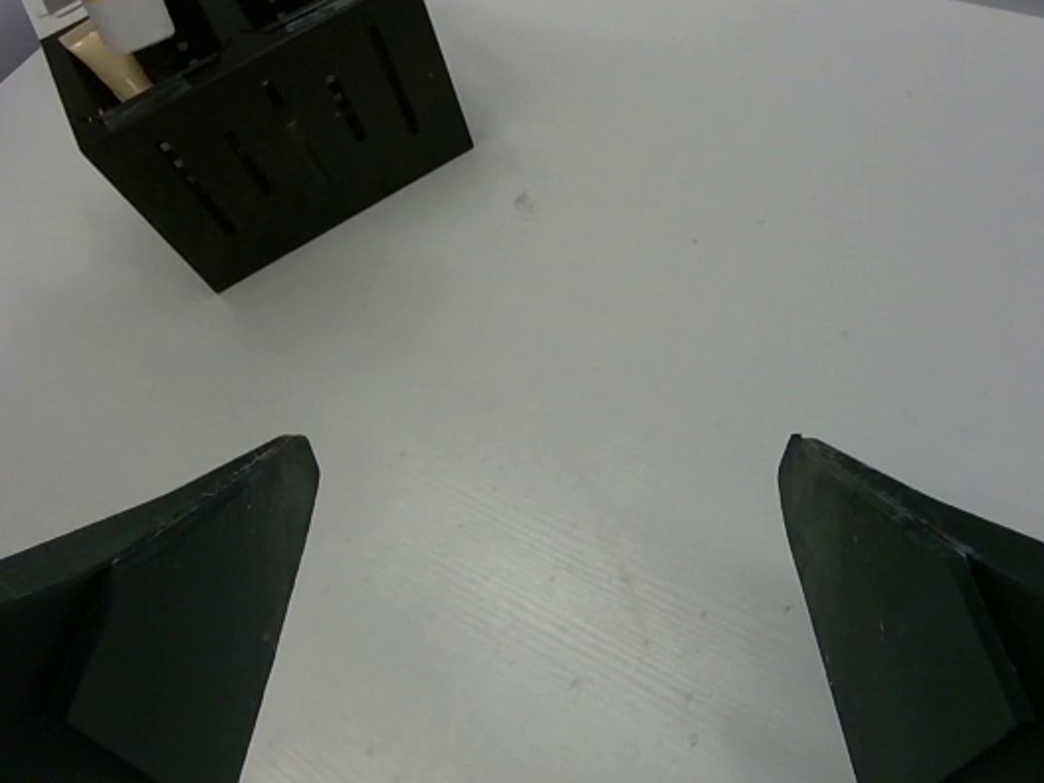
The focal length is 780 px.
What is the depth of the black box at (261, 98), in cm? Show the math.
Physical size ≈ 18.5 cm
Edge pixels: (107, 178), (427, 13)
Size in pixels = √((427 - 107)² + (178 - 13)²) = 360 px
Depth = focal length × physical size / size in pixels = 780 × 18.5 / 360 = 40.1 cm
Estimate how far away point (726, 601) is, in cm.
34.1
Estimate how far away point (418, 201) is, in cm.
49.1
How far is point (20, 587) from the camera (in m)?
0.076
